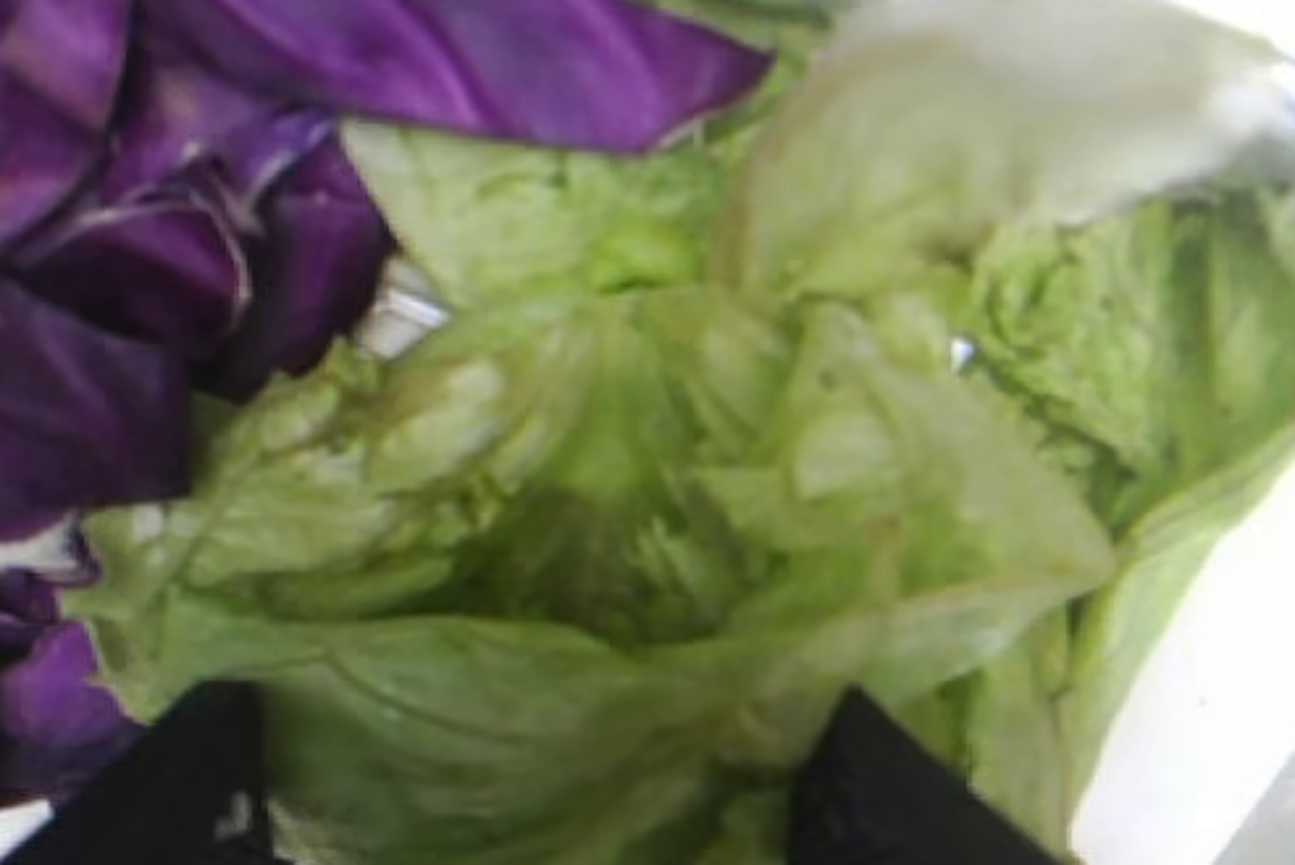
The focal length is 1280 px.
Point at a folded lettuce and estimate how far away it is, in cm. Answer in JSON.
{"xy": [658, 524], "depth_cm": 13.1}
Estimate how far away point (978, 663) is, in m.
0.117
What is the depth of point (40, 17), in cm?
11.5
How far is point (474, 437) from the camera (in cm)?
12.0
